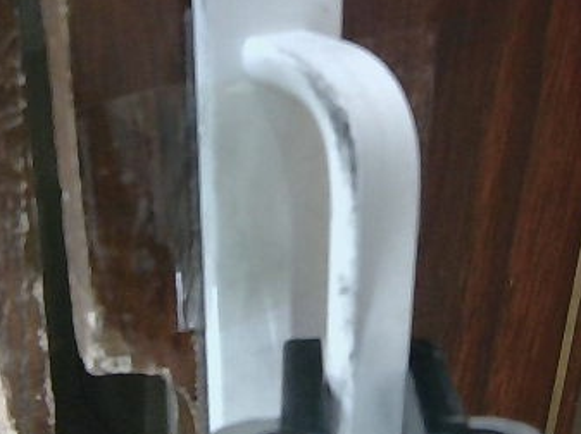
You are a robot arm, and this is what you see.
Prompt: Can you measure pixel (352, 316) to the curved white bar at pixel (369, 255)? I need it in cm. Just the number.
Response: 1.0

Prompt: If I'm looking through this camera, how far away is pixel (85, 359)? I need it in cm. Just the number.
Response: 15.8

